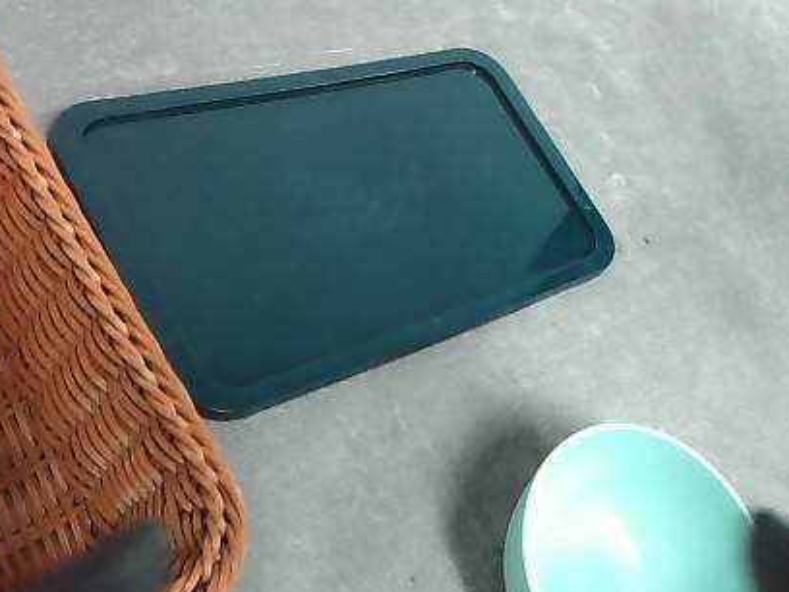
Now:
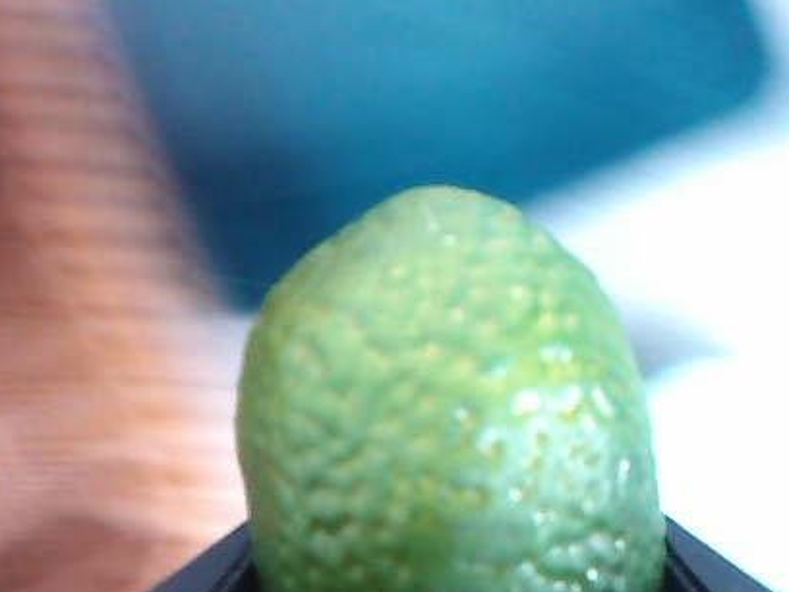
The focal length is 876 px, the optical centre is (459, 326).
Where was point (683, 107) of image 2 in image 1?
[565, 268]
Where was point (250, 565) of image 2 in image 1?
on the gripper
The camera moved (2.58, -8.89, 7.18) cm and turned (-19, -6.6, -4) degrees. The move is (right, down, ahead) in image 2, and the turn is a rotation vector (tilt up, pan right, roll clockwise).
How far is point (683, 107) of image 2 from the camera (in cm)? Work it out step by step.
Match in image 1: (565, 268)
Lens distortion: small
Without the rotation = (565, 268) rotated by (19, 6.6, 4) degrees = (698, -35)
Parallax in y = -35 - 107 = -142 px
Pixels from centre = -35 - 326 = -361 px
Depth = (focal length · move down - pixels from centre · move ahead) / parallax = (876 · (-8.89) - (-361) · 7.18) / (-142) = (-7787.64 - (-2591.98)) / (-142) = -5195.66 / (-142) = 36.6 cm
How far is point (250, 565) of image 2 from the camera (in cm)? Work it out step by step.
Match in image 1: it moves with the camera, so can't triangulate
Depth by eye ≈ 10.7 cm
